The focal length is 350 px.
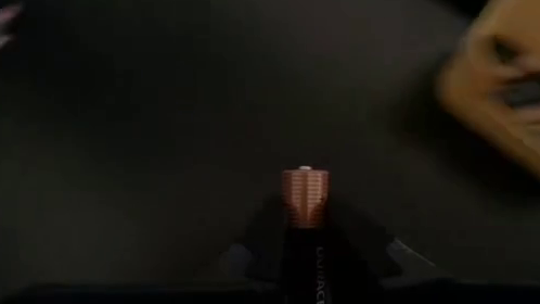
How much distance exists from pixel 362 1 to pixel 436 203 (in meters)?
0.172

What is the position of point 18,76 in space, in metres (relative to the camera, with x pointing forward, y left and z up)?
(0.234, 0.170, 0.051)

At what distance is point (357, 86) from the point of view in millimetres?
266

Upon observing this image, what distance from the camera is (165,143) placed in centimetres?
23.3

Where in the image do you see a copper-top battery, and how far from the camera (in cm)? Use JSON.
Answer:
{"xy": [305, 200], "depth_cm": 9.9}

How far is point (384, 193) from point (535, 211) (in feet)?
0.373

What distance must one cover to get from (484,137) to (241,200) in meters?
0.188

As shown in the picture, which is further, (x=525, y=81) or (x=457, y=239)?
(x=525, y=81)

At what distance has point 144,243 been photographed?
0.211 metres

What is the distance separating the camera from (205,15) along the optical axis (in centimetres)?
26.9

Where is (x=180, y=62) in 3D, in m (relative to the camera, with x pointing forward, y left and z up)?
(0.253, 0.065, 0.065)

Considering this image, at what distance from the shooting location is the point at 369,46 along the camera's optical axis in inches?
11.02

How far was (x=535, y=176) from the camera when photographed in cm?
26.2

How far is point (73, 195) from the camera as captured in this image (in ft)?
0.703

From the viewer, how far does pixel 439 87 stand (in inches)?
10.87

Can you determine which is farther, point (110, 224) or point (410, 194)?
point (410, 194)

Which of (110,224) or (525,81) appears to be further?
(525,81)
